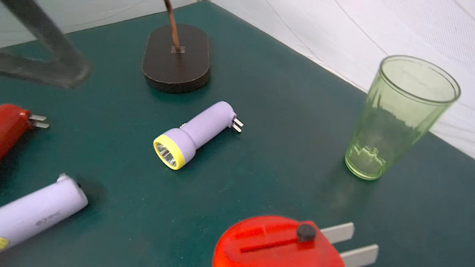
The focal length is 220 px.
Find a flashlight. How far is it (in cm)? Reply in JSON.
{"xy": [177, 145], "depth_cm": 27.8}
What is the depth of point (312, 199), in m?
0.31
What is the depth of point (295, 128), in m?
0.39
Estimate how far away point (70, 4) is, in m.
0.47
